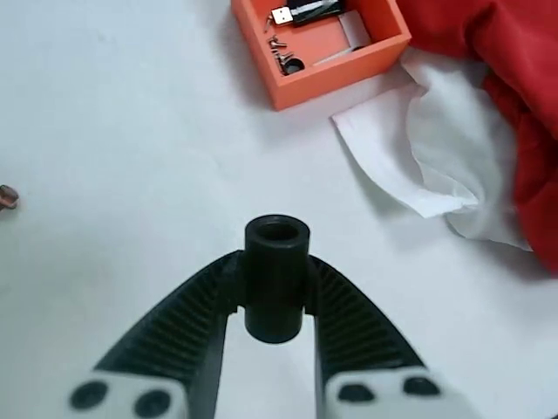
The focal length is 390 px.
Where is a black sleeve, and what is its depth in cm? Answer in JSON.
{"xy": [276, 305], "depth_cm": 13.2}
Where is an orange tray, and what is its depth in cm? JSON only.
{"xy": [349, 65], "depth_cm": 27.3}
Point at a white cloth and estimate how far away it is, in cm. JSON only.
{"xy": [427, 157], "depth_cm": 28.4}
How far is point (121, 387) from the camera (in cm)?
7.6
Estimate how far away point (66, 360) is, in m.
0.284
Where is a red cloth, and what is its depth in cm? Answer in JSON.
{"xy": [497, 87], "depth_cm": 25.0}
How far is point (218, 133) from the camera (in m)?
0.304
